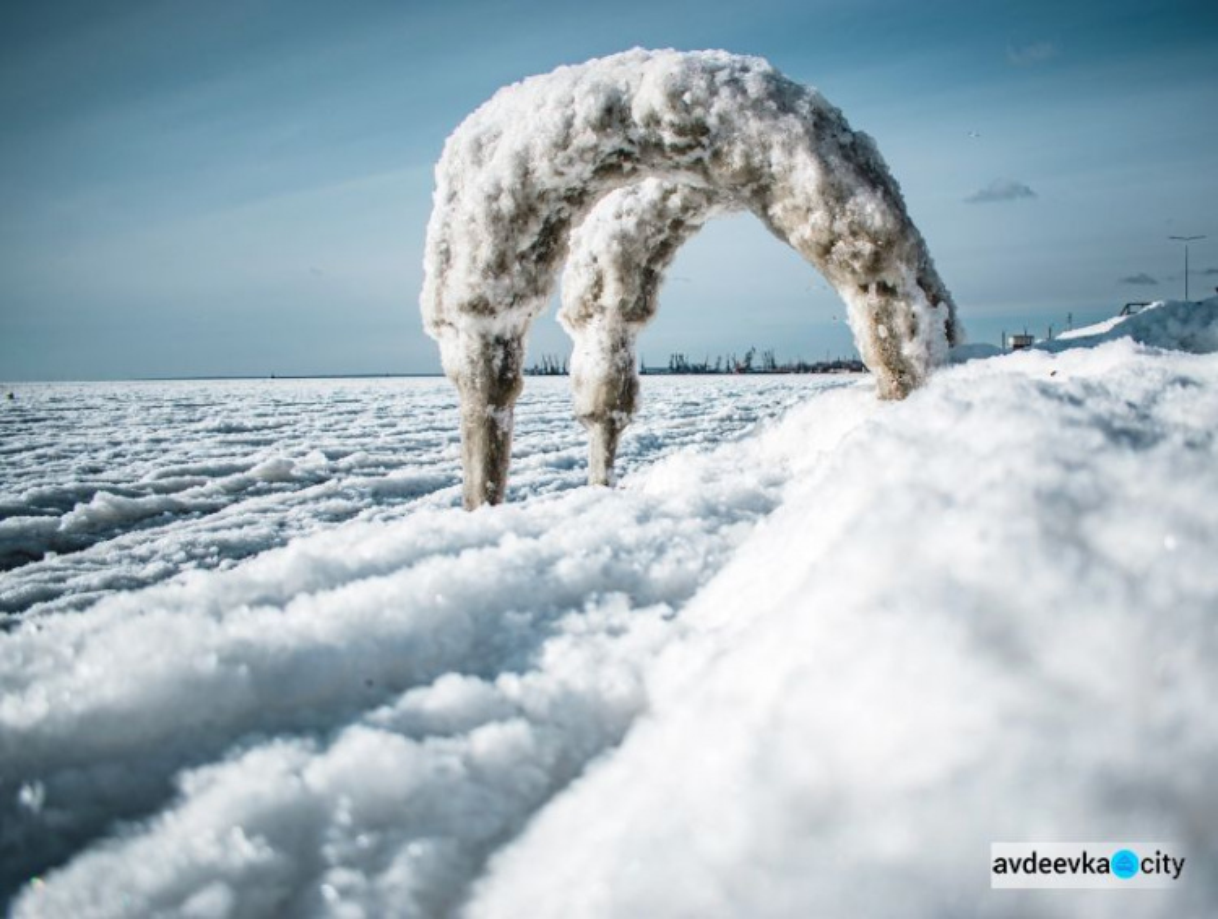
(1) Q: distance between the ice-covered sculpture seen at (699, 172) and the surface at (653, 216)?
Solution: Close to 0.48 m.
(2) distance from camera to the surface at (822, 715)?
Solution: Maybe 0.47 m.
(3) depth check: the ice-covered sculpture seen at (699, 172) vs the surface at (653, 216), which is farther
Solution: The more distant is the surface at (653, 216).
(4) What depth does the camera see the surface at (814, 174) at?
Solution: 1.29 m.
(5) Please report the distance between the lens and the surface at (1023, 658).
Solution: 0.47 m, roughly.
